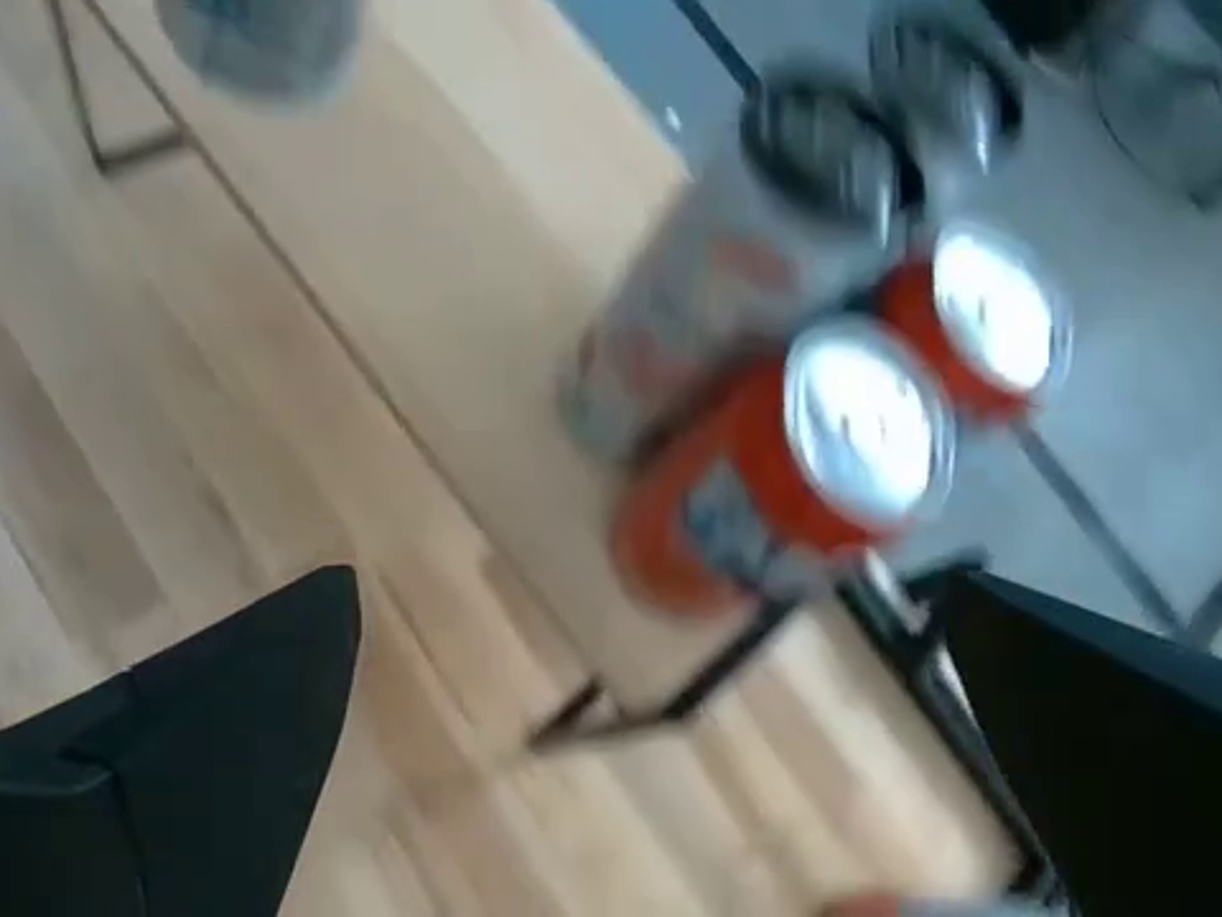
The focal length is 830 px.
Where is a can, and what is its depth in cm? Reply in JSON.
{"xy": [803, 469], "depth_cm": 21.1}
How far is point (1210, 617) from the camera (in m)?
1.803
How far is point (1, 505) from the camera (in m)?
0.383
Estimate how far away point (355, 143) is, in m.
0.346
